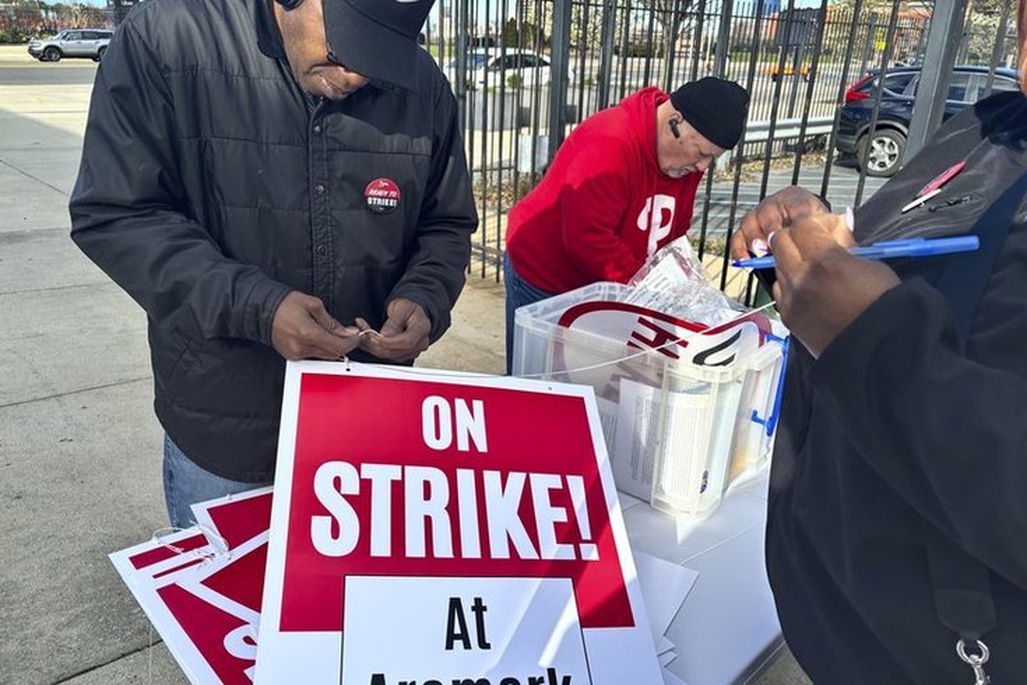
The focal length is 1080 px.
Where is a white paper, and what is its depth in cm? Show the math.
Pixel: (663, 590)
Opposite edges: (658, 650), (661, 559)
Size in pixels = √((661 - 658)² + (650 - 559)²) = 91 px
Real size ≈ 15.4 cm
Distance from the camera = focal length · real size / size in pixels = 1080 · 15.4 / 91 = 182.8 cm
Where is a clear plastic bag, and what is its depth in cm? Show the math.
Pixel: (681, 287)
Opposite edges: (642, 267), (737, 316)
Size in pixels = √((737 - 642)² + (316 - 267)²) = 107 px
Real size ≈ 21.1 cm
Distance from the camera = focal length · real size / size in pixels = 1080 · 21.1 / 107 = 213.0 cm
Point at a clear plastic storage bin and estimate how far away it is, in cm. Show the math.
Pixel: (658, 403)
Opposite edges: (516, 319), (762, 462)
Size in pixels = √((762 - 516)² + (462 - 319)²) = 285 px
Real size ≈ 54.5 cm
Distance from the camera = focal length · real size / size in pixels = 1080 · 54.5 / 285 = 206.5 cm
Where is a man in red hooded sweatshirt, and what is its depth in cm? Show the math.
Pixel: (619, 189)
Opposite edges: (507, 298), (734, 83)
Size in pixels = √((734 - 507)² + (298 - 83)²) = 313 px
Real size ≈ 85.4 cm
Distance from the camera = focal length · real size / size in pixels = 1080 · 85.4 / 313 = 294.7 cm
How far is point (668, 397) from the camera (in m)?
1.993
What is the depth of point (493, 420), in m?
1.829
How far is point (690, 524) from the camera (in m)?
2.055
